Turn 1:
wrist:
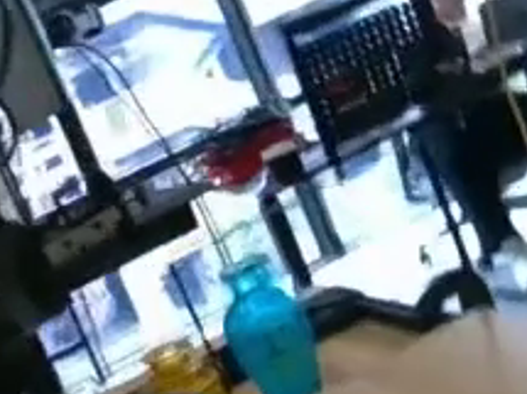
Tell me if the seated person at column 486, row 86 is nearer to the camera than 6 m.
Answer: Yes
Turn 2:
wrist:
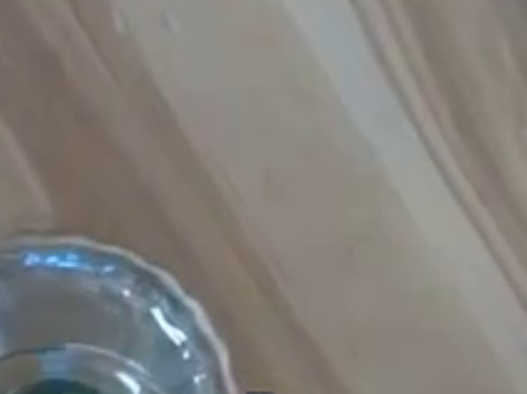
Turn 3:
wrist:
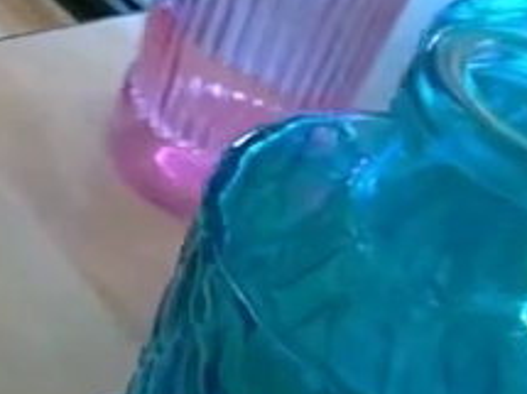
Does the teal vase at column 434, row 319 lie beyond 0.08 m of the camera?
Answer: Yes
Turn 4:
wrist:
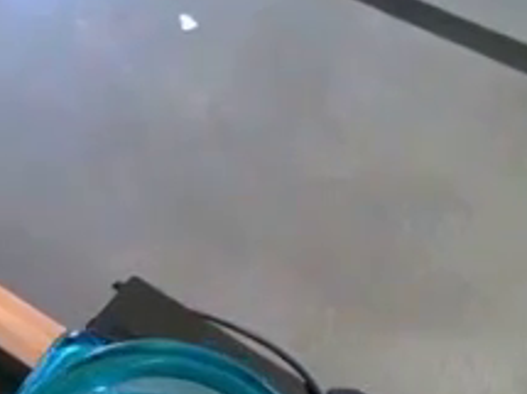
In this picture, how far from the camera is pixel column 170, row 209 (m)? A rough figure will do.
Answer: 1.4 m.
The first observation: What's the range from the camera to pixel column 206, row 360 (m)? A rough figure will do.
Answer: Depth: 0.6 m.
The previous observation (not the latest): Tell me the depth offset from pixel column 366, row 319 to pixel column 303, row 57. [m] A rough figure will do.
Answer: That's about 0.1 m.
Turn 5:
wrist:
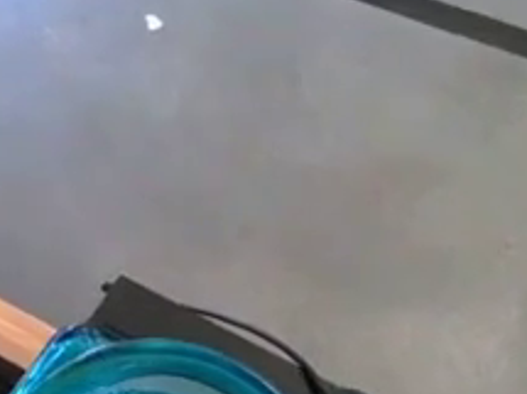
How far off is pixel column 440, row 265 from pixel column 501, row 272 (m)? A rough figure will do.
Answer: I get 0.1 m.
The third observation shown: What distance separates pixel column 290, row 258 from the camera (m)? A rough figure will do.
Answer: Its depth is about 0.1 m.
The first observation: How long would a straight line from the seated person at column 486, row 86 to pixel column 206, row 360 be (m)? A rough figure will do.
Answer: Looks like 2.4 m.
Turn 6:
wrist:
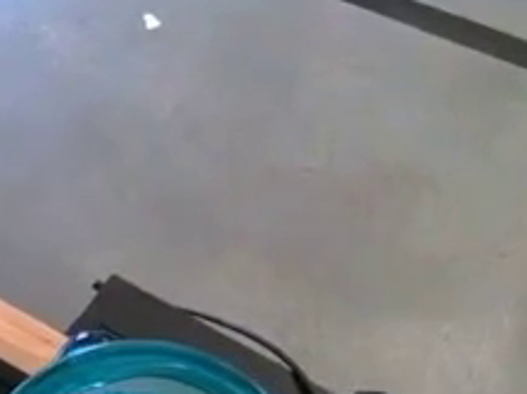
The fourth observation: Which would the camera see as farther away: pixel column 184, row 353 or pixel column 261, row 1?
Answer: Looks like pixel column 261, row 1.
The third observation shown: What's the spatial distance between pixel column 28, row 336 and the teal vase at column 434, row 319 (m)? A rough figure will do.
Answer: Best guess: 0.1 m.
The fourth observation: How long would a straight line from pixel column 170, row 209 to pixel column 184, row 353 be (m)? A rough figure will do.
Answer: Around 1.3 m.
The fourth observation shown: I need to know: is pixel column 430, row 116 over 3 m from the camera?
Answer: No
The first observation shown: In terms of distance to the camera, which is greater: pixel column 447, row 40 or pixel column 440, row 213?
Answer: pixel column 440, row 213
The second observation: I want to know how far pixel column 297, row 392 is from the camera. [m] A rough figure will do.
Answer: Depth: 0.2 m.
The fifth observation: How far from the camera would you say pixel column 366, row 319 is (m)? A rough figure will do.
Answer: It's about 1.3 m away.
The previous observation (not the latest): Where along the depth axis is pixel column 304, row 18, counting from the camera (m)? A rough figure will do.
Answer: Its depth is about 1.7 m.
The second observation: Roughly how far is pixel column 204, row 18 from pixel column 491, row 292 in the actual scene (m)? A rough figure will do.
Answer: They're about 0.1 m apart.
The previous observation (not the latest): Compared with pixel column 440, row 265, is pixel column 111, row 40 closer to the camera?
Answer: No
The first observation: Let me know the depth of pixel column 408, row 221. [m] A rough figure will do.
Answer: 3.7 m or so.
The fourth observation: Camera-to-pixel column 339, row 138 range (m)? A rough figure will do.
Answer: About 1.5 m.
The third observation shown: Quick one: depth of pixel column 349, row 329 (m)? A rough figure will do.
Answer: Depth: 0.1 m.
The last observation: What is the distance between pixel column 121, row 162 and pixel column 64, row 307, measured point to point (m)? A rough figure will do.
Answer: 0.3 m or so.
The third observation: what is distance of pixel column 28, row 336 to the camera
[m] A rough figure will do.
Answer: Somewhere near 0.2 m.
